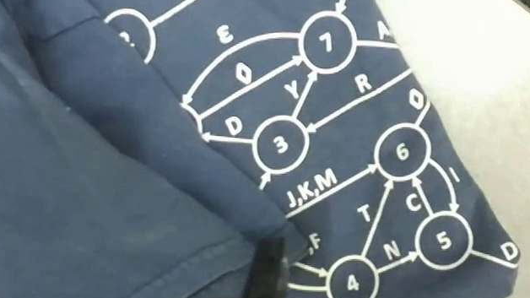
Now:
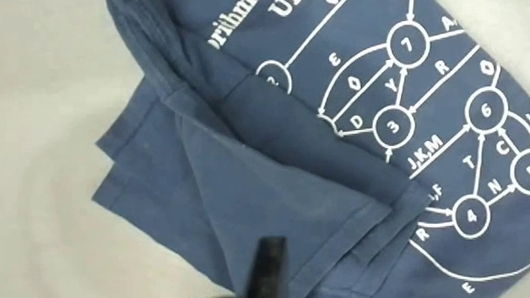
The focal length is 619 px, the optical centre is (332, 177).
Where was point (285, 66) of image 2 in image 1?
[152, 23]
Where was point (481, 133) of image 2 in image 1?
[390, 179]
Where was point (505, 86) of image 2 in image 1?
[431, 128]
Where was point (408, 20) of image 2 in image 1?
[337, 12]
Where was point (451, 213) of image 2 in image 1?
[326, 275]
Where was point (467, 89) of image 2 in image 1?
[384, 120]
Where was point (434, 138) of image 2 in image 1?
[327, 173]
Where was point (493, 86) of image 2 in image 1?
[417, 124]
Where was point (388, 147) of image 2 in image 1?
[267, 170]
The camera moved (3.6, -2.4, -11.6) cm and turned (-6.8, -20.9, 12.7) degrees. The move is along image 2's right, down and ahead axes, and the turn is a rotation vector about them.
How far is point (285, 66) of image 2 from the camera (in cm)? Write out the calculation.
Same point in image 1: (152, 23)
Lens distortion: small
Without the rotation = (152, 23) rotated by (6.8, 20.9, -12.7) degrees = (342, -30)
Parallax in y = -30 − 66 = -96 px
Pixels from centre = -30 − 177 = -207 px
Depth = (focal length × move down − pixels from centre × move ahead) / parallax = (619 × (-2.4) − (-207) × (-11.6)) / (-96) = (-1485.6 − 2401.2) / (-96) = -3886.8 / (-96) = 40.5 cm
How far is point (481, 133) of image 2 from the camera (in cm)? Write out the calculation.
Same point in image 1: (390, 179)
Lens distortion: small
Without the rotation = (390, 179) rotated by (6.8, 20.9, -12.7) degrees = (627, 60)
Parallax in x = 627 − 481 = 146 px
Pixels from centre = 627 − 332 = 295 px
Depth = (focal length × move right − pixels from centre × move ahead) / parallax = (619 × 3.6 − 295 × (-11.6)) / 146 = (2228.4 − (-3422)) / 146 = 5650.4 / 146 = 38.7 cm
